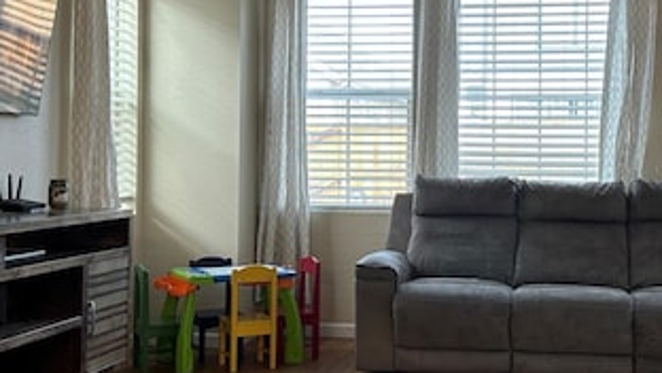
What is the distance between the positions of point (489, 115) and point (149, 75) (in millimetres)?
2054

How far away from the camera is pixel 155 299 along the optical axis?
5.41m

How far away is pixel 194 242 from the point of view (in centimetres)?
534

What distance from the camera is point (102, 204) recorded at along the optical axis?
4.55 metres

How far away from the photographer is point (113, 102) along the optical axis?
507cm

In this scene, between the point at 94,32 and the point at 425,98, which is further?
the point at 425,98

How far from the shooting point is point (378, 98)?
5.52 m

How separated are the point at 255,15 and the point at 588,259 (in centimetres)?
249

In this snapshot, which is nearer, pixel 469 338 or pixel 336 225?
pixel 469 338

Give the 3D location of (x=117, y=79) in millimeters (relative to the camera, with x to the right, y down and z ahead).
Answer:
(-1200, -613, 5139)

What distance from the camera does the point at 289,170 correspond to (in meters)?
5.48

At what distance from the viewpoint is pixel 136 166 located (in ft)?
17.5

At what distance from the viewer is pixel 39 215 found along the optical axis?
12.3 feet

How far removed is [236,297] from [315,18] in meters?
1.89

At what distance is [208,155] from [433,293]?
1697 mm

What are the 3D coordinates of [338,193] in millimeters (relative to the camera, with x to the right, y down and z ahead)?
(52, 44, 5583)

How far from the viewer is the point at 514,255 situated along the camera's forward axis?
4.75 metres

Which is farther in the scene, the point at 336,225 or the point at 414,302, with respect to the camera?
the point at 336,225

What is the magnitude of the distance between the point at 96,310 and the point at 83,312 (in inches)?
4.0

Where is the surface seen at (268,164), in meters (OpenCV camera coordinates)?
(-0.38, -0.14, 5.49)

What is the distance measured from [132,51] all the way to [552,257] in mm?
2677
